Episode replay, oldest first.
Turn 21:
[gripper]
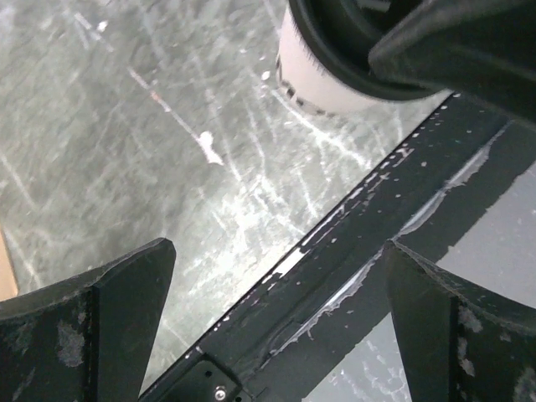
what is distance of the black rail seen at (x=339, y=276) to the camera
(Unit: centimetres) About 35.4 centimetres
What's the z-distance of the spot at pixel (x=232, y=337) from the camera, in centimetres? About 35.1 centimetres
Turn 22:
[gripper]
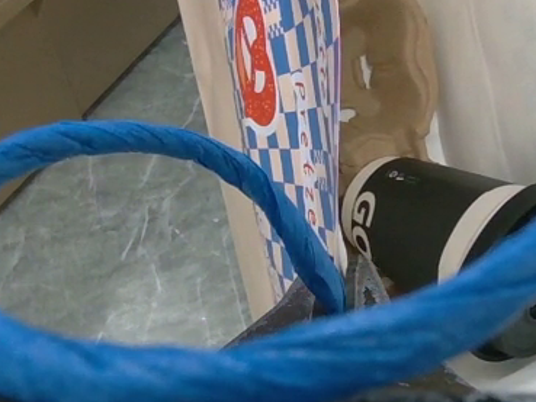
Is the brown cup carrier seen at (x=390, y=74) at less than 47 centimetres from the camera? Yep
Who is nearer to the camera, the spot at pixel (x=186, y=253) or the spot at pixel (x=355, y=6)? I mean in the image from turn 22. The spot at pixel (x=355, y=6)
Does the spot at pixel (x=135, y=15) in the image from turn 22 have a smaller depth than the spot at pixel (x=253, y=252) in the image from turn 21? Nope
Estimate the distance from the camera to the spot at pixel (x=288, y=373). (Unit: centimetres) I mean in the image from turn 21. About 35.6 centimetres
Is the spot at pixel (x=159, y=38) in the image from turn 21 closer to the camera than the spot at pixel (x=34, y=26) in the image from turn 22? Yep
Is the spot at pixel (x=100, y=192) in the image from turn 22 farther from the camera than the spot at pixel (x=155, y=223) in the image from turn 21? Yep
